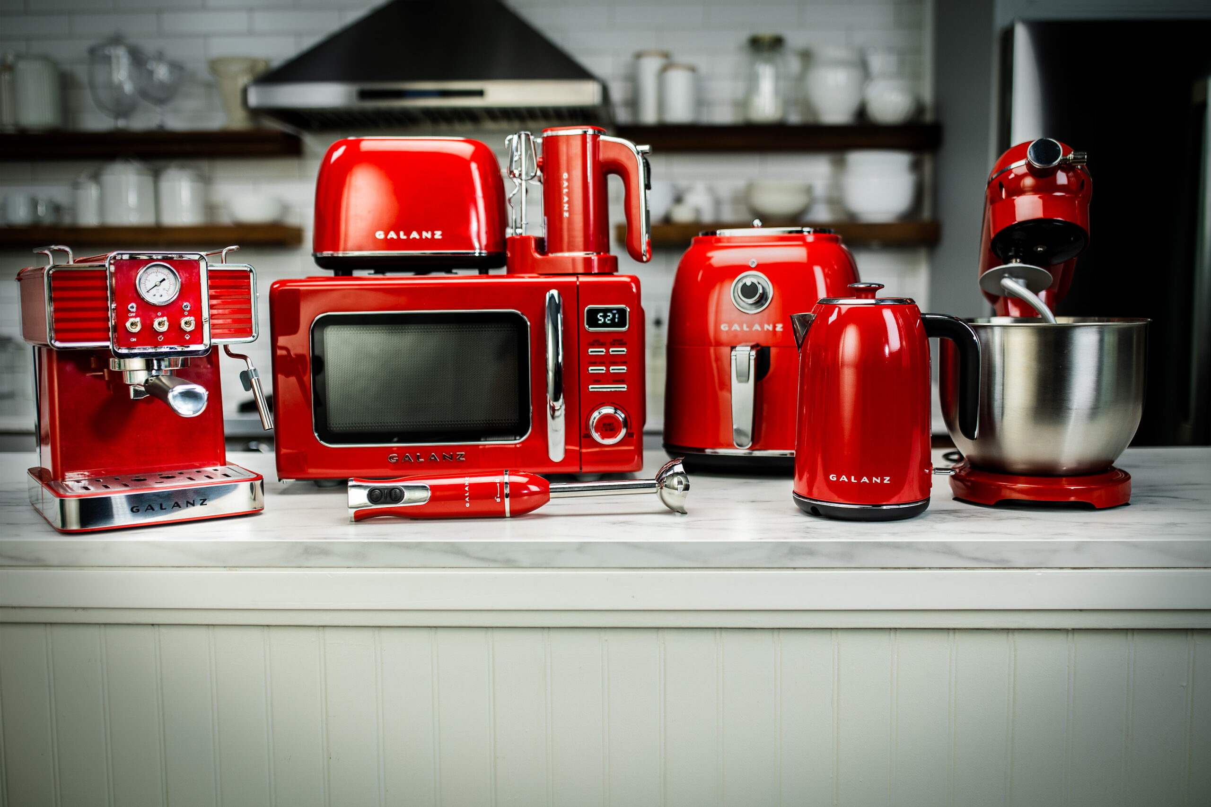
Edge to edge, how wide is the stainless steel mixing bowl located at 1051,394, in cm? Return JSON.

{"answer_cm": 22.7}

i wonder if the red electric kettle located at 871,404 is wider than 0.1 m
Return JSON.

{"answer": true}

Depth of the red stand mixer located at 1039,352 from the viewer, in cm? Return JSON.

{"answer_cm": 137.6}

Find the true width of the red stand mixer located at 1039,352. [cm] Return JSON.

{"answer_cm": 23.1}

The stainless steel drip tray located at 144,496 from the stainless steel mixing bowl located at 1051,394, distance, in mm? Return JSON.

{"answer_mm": 1008}

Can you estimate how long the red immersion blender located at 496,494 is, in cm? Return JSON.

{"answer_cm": 38.0}

